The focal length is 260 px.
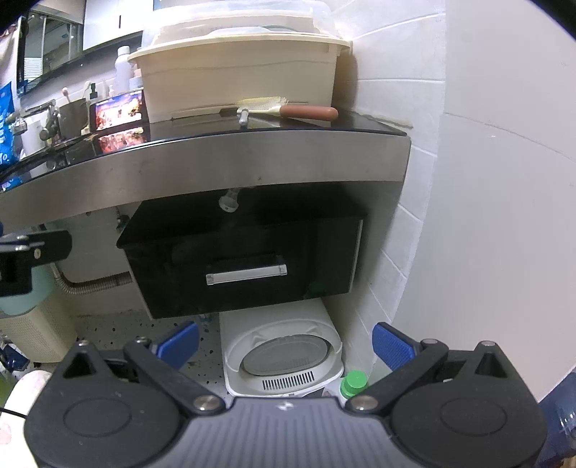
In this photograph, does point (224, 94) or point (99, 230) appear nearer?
point (224, 94)

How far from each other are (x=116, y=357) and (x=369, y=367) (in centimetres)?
59.4

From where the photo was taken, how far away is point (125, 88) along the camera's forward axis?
20.61 inches

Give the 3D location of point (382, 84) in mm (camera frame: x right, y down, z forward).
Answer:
(162, -297, 355)

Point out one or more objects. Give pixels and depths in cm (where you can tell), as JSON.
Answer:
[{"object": "black drawer", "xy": [245, 252], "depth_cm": 47.1}, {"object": "green-capped bottle", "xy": [355, 382], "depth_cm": 54.0}, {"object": "marker", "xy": [244, 117]}, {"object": "tiled wall", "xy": [468, 180], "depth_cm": 23.8}, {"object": "hairbrush", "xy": [288, 109], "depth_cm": 34.5}, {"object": "silver bar handle", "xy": [247, 274], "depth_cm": 46.8}]

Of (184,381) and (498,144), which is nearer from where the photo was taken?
(184,381)

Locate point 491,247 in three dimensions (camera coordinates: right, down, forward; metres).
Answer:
(0.216, -0.016, 0.220)

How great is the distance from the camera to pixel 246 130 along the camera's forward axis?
0.29 m

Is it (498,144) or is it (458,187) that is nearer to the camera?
(498,144)

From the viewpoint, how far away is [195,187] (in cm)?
31.5

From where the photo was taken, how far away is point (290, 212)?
0.48 m

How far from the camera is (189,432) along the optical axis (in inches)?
1.80

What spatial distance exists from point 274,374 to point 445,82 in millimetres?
727

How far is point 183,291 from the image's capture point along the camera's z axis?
0.49 m

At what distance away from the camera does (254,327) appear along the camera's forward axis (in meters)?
0.59

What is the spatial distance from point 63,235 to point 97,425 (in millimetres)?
138

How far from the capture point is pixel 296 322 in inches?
23.70

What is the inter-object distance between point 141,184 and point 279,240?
25.4 centimetres
